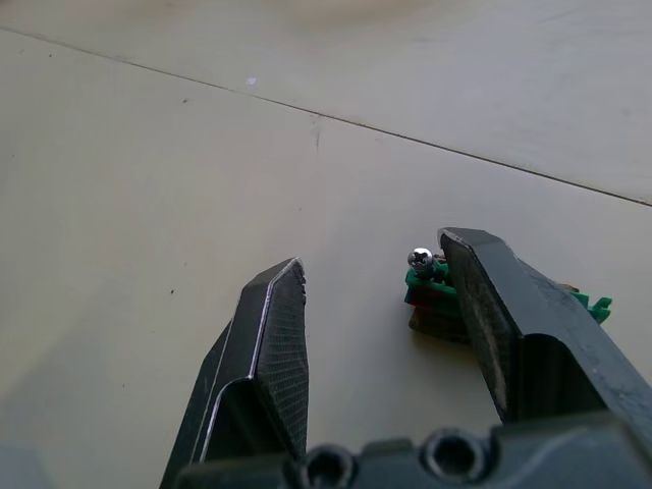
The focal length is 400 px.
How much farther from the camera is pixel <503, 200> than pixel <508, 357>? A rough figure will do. 6 cm
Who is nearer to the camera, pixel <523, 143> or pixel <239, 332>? pixel <239, 332>
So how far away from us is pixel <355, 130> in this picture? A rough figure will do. 16 cm
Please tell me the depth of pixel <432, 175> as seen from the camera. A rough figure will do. 14 cm
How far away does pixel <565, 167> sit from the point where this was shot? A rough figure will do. 13 cm
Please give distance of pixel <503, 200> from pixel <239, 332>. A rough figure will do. 10 cm
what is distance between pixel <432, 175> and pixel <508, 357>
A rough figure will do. 9 cm
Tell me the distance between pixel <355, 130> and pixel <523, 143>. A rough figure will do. 6 cm
